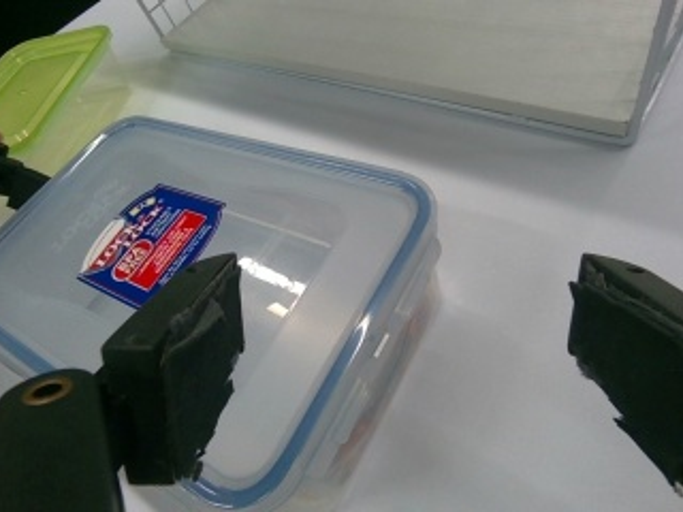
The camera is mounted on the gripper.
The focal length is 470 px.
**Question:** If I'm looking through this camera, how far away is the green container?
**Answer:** about 0.367 meters

